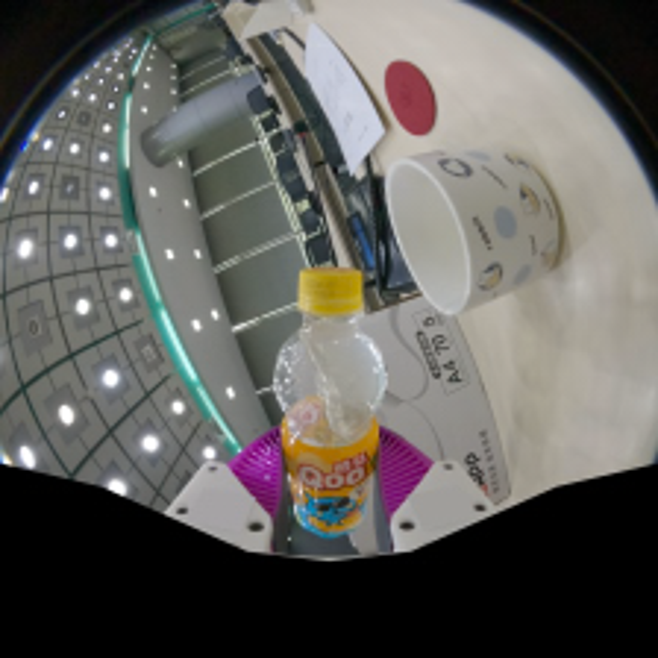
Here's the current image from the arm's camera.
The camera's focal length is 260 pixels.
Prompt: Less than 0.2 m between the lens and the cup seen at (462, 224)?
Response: yes

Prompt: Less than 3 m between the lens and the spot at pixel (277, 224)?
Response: no

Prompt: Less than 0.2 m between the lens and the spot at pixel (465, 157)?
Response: yes

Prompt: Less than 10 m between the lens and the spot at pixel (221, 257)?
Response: yes

